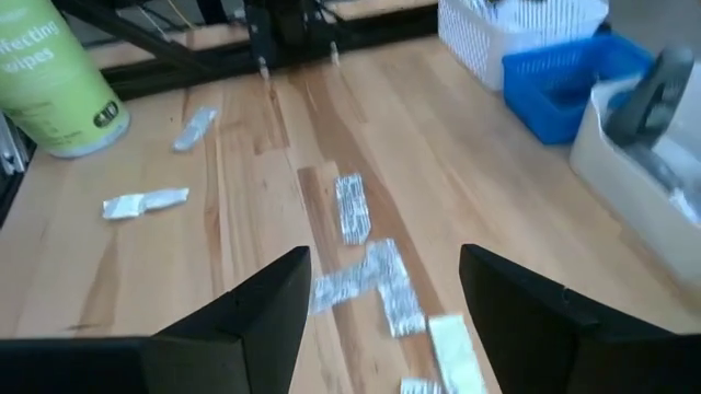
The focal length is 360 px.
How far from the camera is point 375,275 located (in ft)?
1.023

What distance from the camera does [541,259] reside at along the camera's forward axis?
31.2cm

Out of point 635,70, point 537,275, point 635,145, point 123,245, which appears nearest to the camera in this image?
point 537,275

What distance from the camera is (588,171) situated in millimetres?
349

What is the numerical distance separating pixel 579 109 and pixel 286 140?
31.8cm

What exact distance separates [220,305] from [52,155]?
52.4 cm

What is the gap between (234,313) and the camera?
0.064m

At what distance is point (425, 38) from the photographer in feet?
1.856

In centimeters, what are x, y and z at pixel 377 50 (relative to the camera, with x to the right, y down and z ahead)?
(3.1, -22.7, 55.3)

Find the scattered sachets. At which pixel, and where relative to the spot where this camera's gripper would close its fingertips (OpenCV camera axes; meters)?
(366, 273), offset (-0.002, 0.049, 0.205)

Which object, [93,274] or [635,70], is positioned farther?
[635,70]

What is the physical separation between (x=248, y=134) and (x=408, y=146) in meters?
0.199

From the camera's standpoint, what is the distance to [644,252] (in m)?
0.310

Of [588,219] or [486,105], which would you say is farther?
[486,105]

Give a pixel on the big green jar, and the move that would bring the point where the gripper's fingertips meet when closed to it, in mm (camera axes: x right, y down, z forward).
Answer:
[60,81], offset (-328, -141, 267)

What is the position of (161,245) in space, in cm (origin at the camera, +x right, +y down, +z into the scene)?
(-19.2, 4.9, 34.7)

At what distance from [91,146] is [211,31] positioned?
0.306 metres

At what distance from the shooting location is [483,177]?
1.234 feet

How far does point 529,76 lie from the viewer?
17.20 inches
